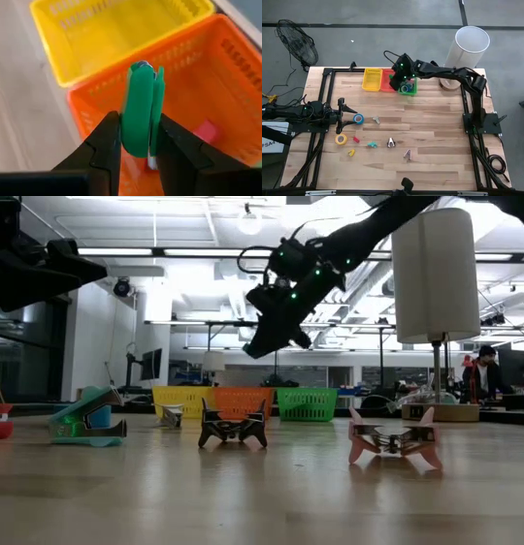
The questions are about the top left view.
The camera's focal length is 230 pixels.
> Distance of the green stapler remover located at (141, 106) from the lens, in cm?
8.9cm
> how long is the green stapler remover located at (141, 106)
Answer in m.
0.037m
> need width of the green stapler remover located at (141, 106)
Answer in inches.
0.6in
